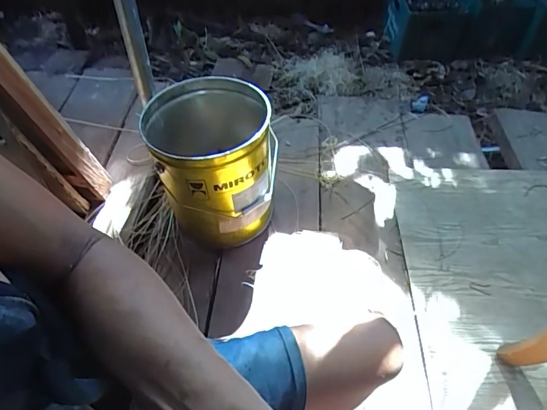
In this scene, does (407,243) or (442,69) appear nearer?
(407,243)

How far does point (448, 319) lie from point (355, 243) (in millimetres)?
300

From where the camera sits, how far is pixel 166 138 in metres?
1.06

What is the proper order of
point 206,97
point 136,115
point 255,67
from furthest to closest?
point 255,67
point 136,115
point 206,97

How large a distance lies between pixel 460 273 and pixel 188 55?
1.70m

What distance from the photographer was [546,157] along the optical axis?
137.9 cm

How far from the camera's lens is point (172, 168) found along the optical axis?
92.4 cm

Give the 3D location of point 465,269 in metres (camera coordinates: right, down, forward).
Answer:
(0.489, 0.165, 1.103)

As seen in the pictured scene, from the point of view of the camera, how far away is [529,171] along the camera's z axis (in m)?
1.34

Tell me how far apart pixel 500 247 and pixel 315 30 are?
1.65 meters

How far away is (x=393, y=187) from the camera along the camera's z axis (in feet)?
4.31

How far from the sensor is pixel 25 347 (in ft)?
0.84

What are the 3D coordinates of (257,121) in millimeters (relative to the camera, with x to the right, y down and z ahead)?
(-43, -217, 1126)

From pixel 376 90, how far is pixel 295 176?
35.30 inches

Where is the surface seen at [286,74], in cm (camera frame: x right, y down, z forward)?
(6.2, -61.9, 204.6)

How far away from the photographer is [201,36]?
216.6 cm

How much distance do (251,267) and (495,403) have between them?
0.60 metres

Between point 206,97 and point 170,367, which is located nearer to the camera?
point 170,367

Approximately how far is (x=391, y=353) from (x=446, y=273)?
626mm

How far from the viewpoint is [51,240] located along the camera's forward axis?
30.7cm

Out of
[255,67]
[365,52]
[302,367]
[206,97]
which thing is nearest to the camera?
[302,367]

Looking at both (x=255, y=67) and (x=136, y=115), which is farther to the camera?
(x=255, y=67)

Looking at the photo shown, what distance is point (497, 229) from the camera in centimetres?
118.4
